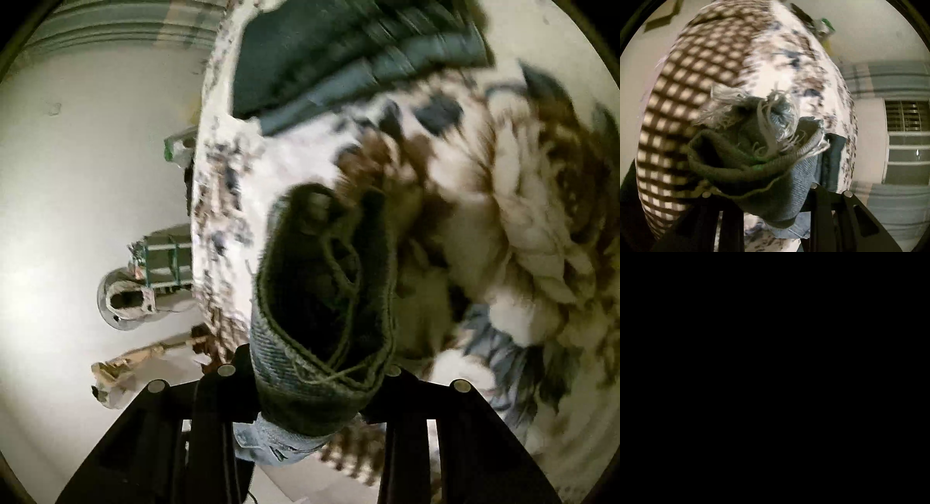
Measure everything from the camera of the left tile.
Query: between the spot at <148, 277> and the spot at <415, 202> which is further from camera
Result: The spot at <148, 277>
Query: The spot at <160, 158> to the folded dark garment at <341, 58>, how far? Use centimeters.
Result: 185.5 centimeters
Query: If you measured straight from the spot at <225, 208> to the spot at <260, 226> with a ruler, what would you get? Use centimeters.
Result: 21.3 centimeters
